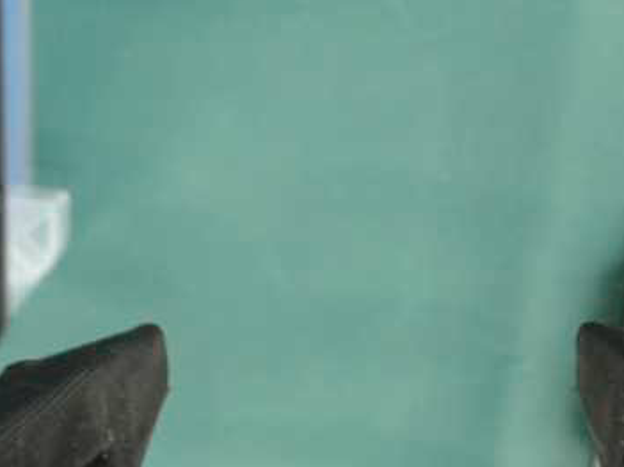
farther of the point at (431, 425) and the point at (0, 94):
the point at (431, 425)
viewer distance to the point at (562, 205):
405 mm
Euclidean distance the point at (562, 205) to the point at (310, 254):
92 mm
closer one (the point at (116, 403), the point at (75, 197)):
the point at (116, 403)
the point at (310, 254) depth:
422 mm
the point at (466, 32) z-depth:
390 mm
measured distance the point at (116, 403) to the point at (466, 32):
273 mm
